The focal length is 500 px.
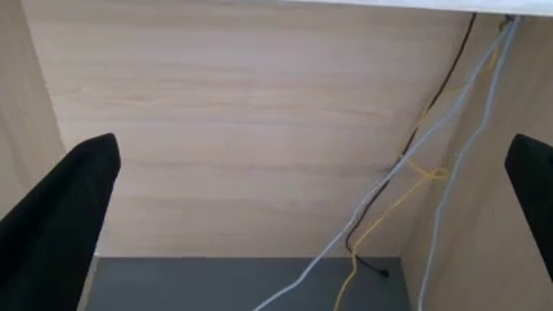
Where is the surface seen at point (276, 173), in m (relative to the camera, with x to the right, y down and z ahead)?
(-0.002, 0.038, 0.940)

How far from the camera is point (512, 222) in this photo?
72.5cm

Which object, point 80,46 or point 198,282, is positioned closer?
point 80,46

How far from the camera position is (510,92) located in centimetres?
72.7

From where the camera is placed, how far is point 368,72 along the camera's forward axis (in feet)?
2.600

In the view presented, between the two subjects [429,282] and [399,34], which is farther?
[429,282]

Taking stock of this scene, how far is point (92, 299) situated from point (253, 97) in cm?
56.1

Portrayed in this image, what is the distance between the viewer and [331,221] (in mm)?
1052

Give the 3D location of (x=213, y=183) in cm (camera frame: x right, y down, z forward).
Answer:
(-11.9, 5.5, 94.4)

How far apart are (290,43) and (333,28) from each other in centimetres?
6.5

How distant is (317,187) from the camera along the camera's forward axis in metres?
0.973

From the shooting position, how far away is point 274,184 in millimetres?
960

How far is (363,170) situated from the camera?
95.0 centimetres

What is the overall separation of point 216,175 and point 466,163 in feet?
1.437

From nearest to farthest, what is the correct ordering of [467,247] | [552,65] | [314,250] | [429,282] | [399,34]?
[552,65] → [399,34] → [467,247] → [429,282] → [314,250]

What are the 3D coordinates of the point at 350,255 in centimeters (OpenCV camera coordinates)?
(16.3, 22.8, 113.0)

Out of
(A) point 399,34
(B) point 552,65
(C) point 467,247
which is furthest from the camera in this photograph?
(C) point 467,247

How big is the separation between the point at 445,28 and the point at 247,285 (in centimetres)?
64.5

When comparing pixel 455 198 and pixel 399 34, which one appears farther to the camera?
pixel 455 198

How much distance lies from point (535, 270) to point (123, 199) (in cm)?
70.3

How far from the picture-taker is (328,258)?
3.671 ft

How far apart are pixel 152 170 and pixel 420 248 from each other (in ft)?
1.823

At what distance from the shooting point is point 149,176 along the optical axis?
3.006 ft
